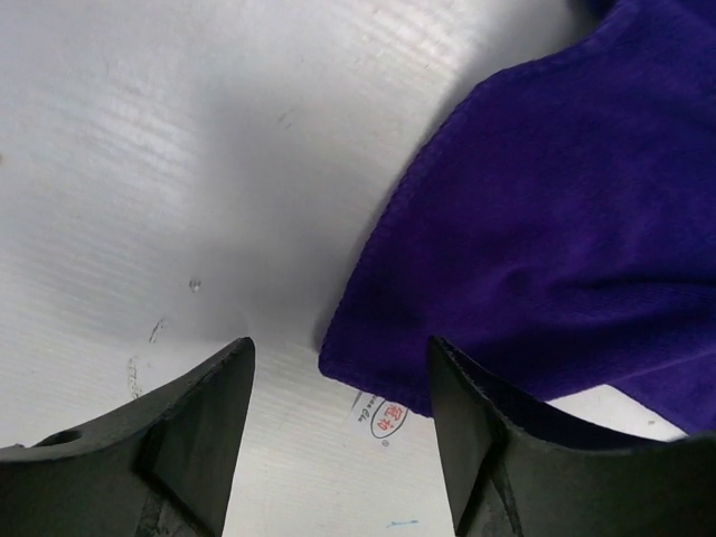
How far do you reckon the surface at (24,43) is from the surface at (602,276)? Round it.
=> 19cm
how far between the surface at (478,203) and the surface at (253,140)
Round it.
=> 7cm
Distance of the surface at (241,404) relative to the surface at (468,292)? Round it.
=> 9cm
Please report the distance between the lens and the surface at (253,140). Round it.
=> 13cm
What's the range from the camera to the surface at (303,516)? Round it.
=> 20cm
